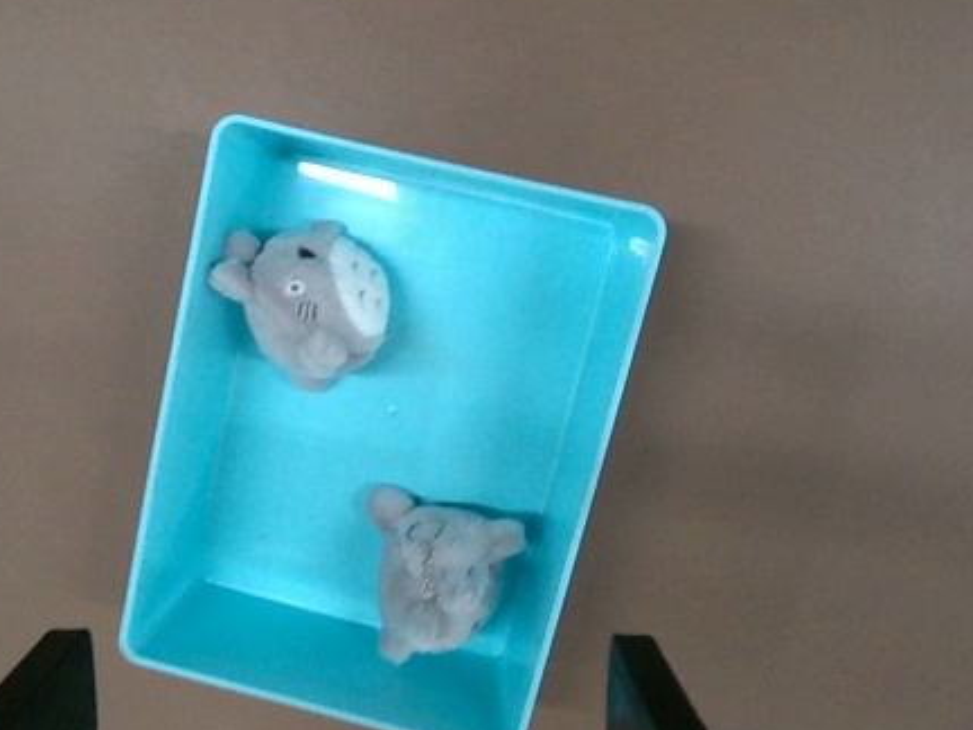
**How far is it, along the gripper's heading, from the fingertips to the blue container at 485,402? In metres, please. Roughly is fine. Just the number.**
0.41

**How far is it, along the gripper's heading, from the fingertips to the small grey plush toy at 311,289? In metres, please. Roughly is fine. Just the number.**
0.33

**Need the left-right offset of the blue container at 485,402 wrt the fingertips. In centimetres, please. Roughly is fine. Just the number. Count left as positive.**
-6

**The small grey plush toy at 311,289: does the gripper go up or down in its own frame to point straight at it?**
up

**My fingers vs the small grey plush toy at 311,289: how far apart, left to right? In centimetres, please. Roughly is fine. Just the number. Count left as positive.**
+4

